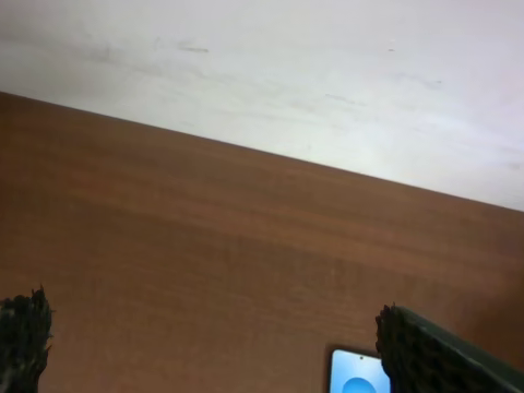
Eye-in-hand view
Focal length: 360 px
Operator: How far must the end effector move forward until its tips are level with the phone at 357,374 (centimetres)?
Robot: Counting only the direction the gripper points, the phone at 357,374 is ahead of the jaw tips by 22.1 centimetres.
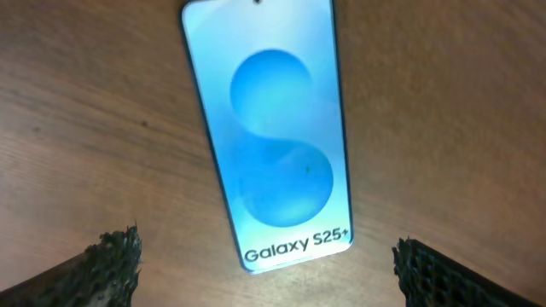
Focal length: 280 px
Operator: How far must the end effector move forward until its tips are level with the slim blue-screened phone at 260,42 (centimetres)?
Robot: Counting only the direction the gripper points, the slim blue-screened phone at 260,42 is ahead of the jaw tips by 7.8 centimetres.
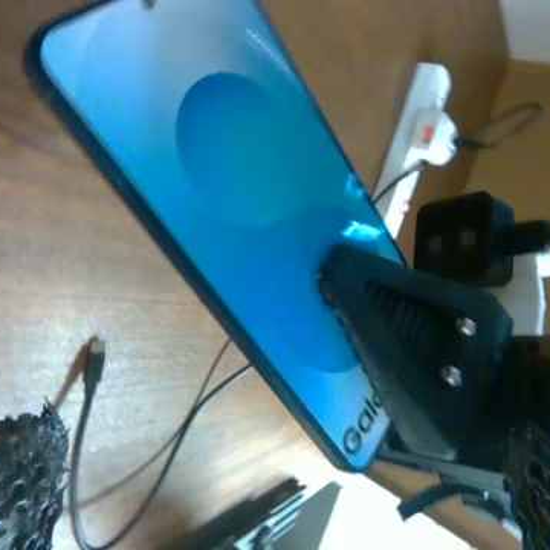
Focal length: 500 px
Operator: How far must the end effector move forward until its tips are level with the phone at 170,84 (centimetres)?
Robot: Counting only the direction the gripper points, the phone at 170,84 is ahead of the jaw tips by 6.5 centimetres.
